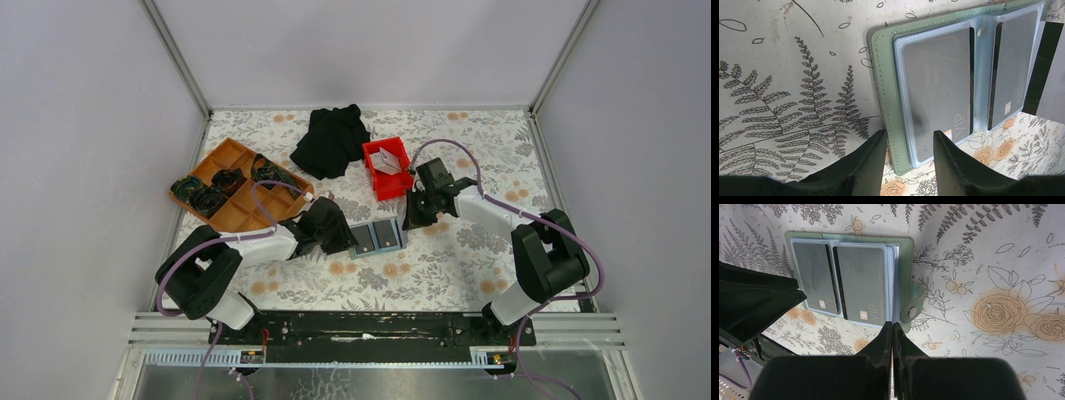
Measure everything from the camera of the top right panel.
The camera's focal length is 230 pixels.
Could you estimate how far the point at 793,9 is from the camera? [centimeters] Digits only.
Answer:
10.2
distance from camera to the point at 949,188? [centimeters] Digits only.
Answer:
8.2
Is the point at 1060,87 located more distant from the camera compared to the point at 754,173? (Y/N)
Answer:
Y
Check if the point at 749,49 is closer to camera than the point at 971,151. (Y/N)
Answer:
Y
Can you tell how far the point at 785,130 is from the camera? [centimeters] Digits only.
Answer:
12.0
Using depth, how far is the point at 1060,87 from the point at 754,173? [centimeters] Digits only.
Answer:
22.6
